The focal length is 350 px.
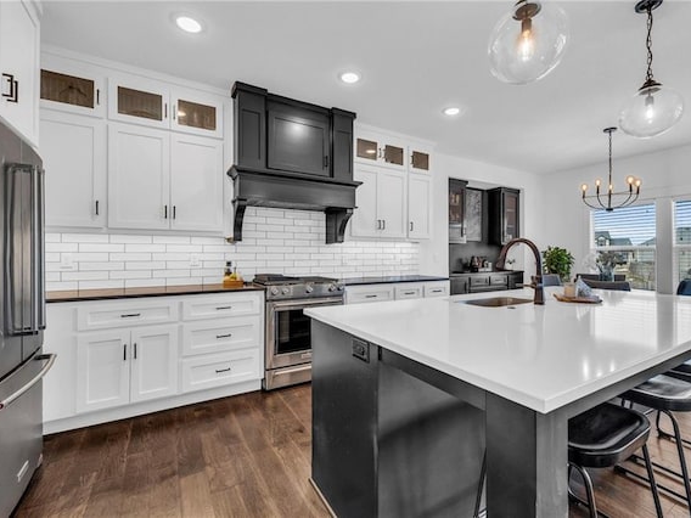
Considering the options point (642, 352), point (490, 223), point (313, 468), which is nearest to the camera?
point (642, 352)

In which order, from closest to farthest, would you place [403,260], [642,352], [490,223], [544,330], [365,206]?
[642,352] → [544,330] → [365,206] → [403,260] → [490,223]

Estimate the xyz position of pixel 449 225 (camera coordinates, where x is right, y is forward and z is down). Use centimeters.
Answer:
(159, 525, -51)

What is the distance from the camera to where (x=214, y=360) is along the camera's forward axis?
9.43 feet

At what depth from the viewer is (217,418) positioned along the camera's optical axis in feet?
8.53

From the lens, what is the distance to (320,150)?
11.6 ft

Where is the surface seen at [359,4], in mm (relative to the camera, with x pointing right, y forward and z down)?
(89, 2094, -1521)

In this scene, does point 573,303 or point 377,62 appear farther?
point 377,62

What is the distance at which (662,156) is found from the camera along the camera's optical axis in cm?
468

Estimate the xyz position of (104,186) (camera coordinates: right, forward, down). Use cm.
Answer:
(-183, 276, -55)

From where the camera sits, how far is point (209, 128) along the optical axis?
3172 mm

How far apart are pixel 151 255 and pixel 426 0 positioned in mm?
2867

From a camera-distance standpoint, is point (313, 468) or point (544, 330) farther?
point (313, 468)

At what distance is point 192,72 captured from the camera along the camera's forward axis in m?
2.92

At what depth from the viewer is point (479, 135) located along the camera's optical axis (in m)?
4.27

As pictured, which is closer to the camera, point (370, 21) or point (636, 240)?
point (370, 21)

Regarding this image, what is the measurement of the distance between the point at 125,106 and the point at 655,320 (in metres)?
3.68

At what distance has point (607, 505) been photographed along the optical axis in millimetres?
1602

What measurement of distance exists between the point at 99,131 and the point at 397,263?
3387 millimetres

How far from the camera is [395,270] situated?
470 centimetres

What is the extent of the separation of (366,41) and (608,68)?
1.94 m

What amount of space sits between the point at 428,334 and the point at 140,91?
3.04 meters

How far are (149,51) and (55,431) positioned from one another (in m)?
2.72
